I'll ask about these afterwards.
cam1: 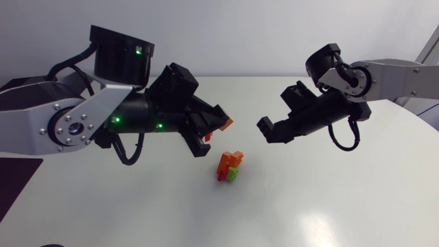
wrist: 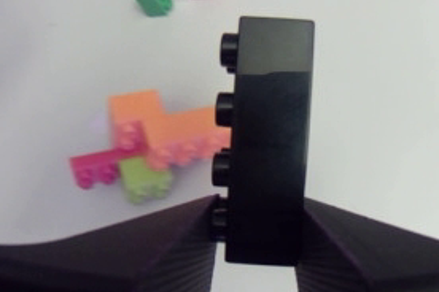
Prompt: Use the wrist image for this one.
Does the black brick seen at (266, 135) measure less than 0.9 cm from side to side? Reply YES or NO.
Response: NO

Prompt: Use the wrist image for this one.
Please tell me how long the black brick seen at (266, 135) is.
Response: It comes to about 7.5 cm.

